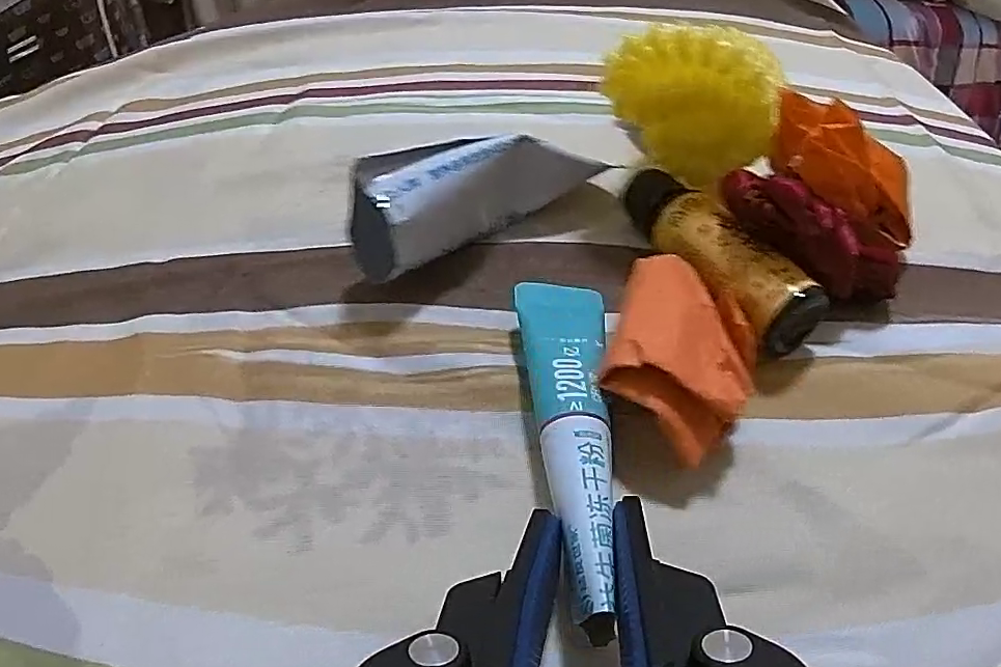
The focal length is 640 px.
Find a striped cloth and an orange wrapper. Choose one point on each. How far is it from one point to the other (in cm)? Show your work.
Striped cloth: at (55, 398), depth ≈ 14.6 cm
Orange wrapper: at (678, 367), depth ≈ 14.0 cm
Difference across the image ≈ 18.2 cm
Depth difference = 14.6 - 14.0 = 0.6 cm
Straight-line distance = sqrt(difference across the image^2 + depth difference^2) = sqrt(18.2^2 + 0.6^2) = 18.2 cm
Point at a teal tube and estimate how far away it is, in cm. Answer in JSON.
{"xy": [572, 440], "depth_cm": 13.0}
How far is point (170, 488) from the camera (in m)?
0.132
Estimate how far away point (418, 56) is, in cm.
29.3
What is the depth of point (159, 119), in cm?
25.6
